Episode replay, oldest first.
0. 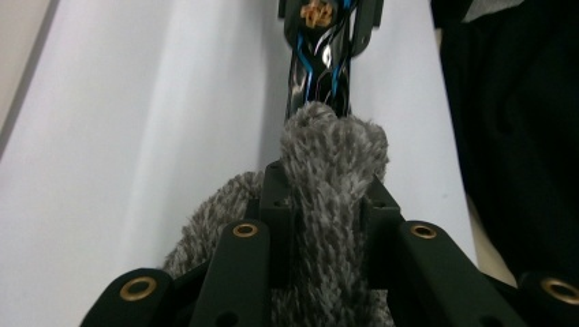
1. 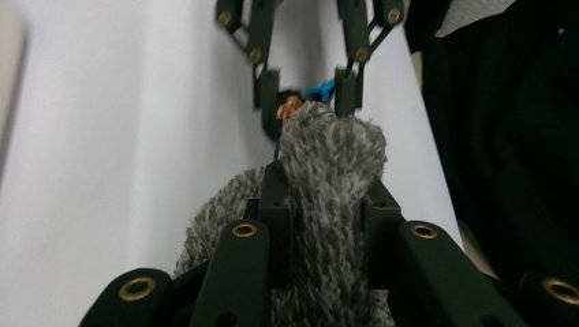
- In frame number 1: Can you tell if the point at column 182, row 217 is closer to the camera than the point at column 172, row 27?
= Yes.
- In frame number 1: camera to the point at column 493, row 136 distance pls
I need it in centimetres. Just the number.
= 26.9
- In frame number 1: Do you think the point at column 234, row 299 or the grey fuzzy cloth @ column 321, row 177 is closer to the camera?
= point at column 234, row 299
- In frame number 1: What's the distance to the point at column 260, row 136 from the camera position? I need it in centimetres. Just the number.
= 21.2
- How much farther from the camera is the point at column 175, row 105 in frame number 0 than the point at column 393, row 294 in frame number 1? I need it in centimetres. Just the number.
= 13.2
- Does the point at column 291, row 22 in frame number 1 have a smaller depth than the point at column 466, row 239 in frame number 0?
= No.
